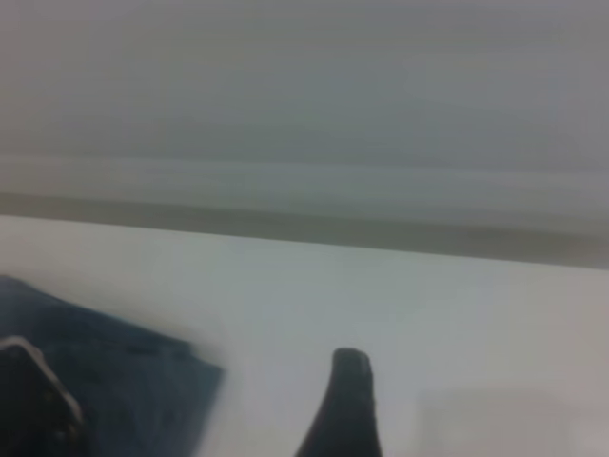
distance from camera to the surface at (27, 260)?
Approx. 25.2 inches
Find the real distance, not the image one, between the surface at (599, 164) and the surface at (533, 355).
Approx. 7.6 inches
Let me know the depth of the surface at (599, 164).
Approx. 21.9 inches
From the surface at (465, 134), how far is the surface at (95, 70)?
Approx. 13.5 inches
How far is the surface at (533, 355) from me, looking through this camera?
Approx. 21.4 inches
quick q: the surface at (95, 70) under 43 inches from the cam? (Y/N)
Y
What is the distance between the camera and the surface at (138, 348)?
Approx. 23.1 inches
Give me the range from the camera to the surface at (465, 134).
Approx. 21.3 inches
